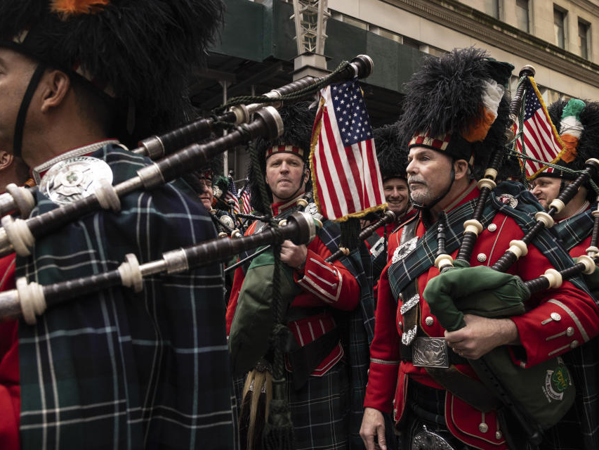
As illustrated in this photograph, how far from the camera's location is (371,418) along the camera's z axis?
2.85 meters

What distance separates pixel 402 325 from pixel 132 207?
174 centimetres

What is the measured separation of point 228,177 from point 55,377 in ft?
19.5

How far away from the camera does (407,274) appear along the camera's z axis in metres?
2.76

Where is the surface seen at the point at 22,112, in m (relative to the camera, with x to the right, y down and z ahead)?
(-0.80, -0.32, 1.55)

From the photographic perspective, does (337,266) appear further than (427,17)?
No

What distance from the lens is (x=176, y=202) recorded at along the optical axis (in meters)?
1.50

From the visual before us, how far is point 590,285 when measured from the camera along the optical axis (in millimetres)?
2780

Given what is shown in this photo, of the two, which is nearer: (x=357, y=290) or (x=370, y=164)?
(x=370, y=164)

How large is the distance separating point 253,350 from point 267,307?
246 millimetres

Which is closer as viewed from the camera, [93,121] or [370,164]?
[93,121]

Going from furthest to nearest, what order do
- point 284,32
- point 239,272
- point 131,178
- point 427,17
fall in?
1. point 427,17
2. point 284,32
3. point 239,272
4. point 131,178

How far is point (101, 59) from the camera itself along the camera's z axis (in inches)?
60.9

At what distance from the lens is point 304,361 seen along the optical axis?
10.6 feet

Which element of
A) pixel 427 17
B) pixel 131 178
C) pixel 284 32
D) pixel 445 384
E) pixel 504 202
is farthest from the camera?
pixel 427 17

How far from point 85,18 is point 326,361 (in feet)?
7.93

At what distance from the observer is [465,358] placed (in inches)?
93.8

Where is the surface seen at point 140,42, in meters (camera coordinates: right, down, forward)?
(-0.47, -0.53, 1.58)

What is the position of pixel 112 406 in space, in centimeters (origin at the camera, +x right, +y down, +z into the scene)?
(-44, 43, 127)

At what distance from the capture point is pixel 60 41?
1.54 m

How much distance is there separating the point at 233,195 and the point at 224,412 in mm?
5602

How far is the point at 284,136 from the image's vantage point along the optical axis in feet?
13.7

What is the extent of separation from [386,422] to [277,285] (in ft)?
5.92
